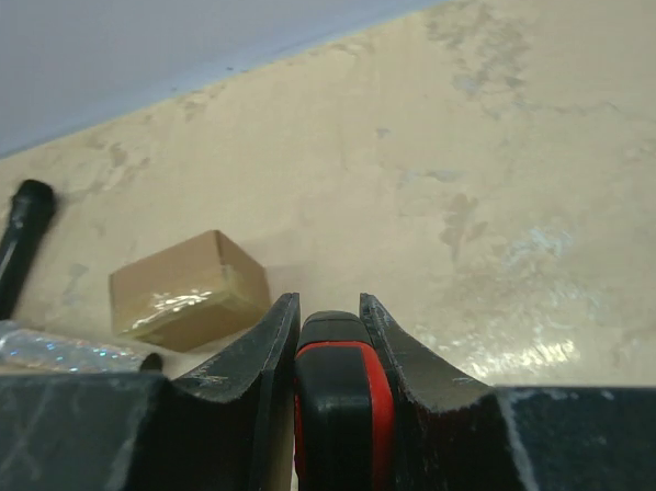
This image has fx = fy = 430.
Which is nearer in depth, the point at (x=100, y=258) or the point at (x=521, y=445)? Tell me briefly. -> The point at (x=521, y=445) is closer to the camera.
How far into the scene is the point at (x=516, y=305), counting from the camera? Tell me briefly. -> Estimated at 0.38 m.
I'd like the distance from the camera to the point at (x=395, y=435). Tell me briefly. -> Roughly 0.07 m.
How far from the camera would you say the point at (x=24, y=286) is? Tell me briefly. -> Approximately 0.56 m.
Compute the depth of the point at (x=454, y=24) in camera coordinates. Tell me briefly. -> 0.54 m.
